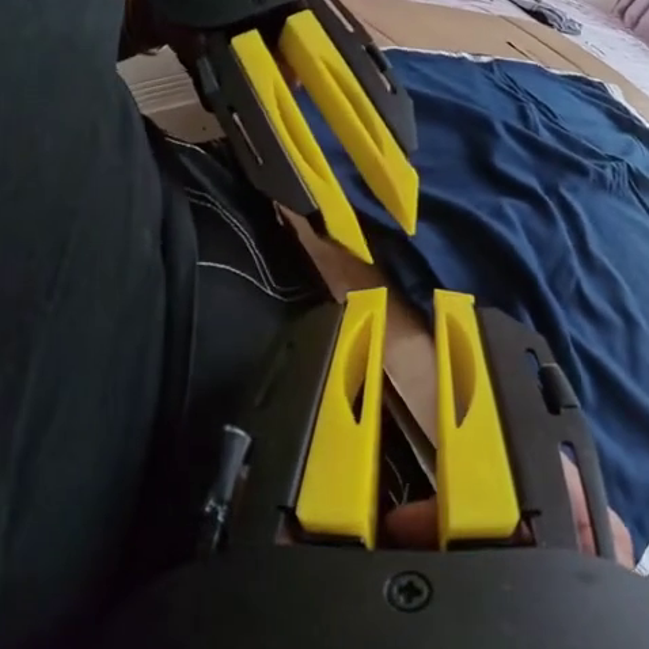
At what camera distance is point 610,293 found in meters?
0.242

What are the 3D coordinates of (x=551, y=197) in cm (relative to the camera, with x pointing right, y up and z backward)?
(20.4, 11.7, -29.3)

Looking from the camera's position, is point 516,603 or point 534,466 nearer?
point 516,603

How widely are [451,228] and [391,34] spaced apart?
40.3 centimetres

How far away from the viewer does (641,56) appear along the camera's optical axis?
0.988 m

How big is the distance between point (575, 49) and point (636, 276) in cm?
84.7

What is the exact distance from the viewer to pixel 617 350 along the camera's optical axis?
0.219 meters

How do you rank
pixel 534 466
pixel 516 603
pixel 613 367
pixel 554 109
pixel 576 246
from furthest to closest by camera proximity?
pixel 554 109
pixel 576 246
pixel 613 367
pixel 534 466
pixel 516 603

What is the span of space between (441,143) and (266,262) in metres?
0.200

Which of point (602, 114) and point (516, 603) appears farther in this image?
point (602, 114)

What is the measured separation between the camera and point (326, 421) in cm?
8.0

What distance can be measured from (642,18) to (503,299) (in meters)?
2.599

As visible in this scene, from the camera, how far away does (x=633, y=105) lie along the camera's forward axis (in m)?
0.523

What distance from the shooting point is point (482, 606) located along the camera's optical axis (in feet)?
0.136

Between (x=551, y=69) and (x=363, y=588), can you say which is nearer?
(x=363, y=588)

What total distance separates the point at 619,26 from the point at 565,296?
2265mm

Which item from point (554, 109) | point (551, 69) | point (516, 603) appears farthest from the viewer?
point (551, 69)

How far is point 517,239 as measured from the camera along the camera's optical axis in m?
0.254

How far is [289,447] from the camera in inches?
2.97

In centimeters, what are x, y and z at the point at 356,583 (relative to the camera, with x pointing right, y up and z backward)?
(0.3, -3.7, -4.8)

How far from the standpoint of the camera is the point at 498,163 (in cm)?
30.3

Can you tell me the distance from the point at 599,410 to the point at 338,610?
23.0 centimetres

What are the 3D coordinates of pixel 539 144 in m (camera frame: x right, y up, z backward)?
(0.215, 0.187, -0.322)
